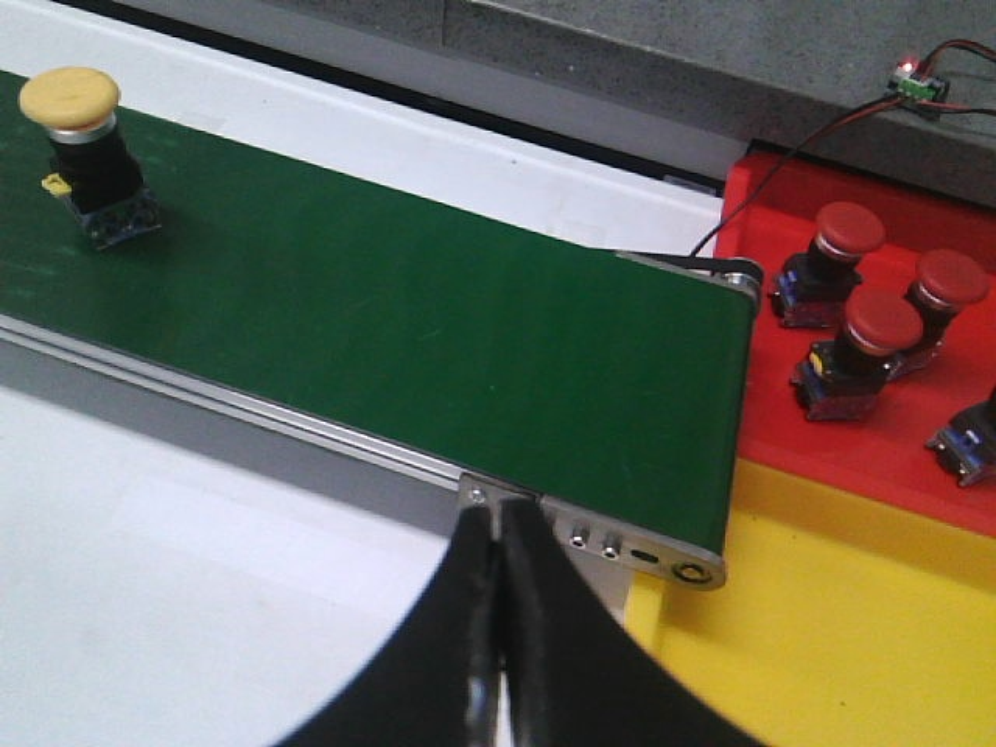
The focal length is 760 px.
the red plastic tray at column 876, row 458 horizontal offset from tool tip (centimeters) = 20.7 to the right
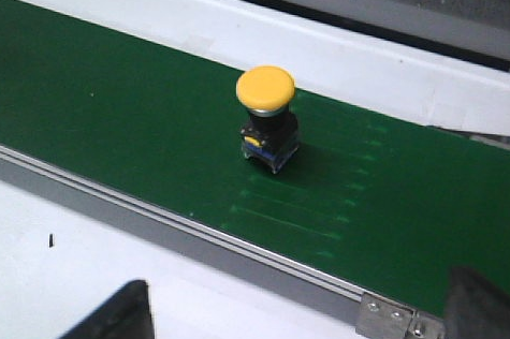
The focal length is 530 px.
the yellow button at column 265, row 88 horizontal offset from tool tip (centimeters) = 2.2 to the left
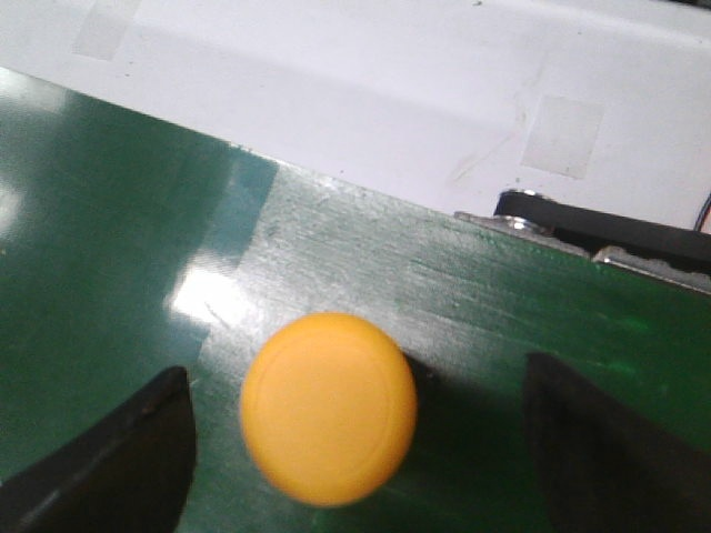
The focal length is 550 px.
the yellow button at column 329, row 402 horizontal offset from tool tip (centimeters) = 0.8 to the left
